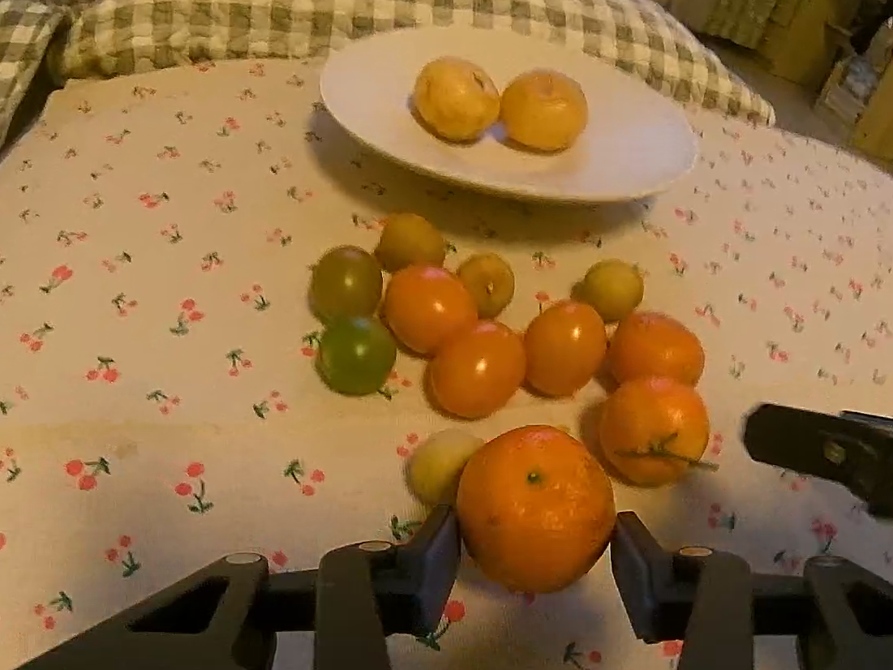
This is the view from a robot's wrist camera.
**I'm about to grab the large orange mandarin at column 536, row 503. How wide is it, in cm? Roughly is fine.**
About 4 centimeters.

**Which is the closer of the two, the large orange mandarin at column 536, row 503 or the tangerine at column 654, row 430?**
The large orange mandarin, by the look of it.

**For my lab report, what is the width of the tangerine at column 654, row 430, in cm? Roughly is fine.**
4 centimeters wide.

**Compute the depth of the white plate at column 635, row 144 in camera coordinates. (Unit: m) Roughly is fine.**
Estimated at 0.33 meters.

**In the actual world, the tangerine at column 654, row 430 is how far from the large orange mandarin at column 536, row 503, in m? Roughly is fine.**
My estimate is 0.07 meters.

